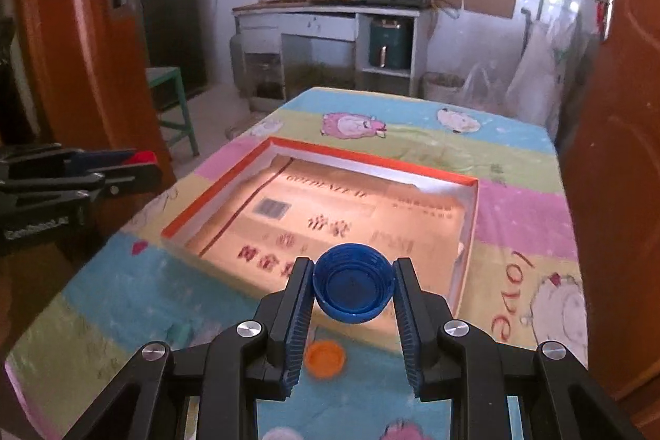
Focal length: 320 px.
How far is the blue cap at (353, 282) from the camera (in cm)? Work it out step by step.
True span ≈ 3.1 cm
Endpoints: (353, 243), (353, 324)
Span in the image = 324 - 243 = 81 px
Depth = focal length * true span / span in the image = 320 * 3.1 / 81 = 12.2 cm
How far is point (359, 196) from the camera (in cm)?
39.7
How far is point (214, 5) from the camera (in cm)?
237.7
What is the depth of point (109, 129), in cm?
30.6
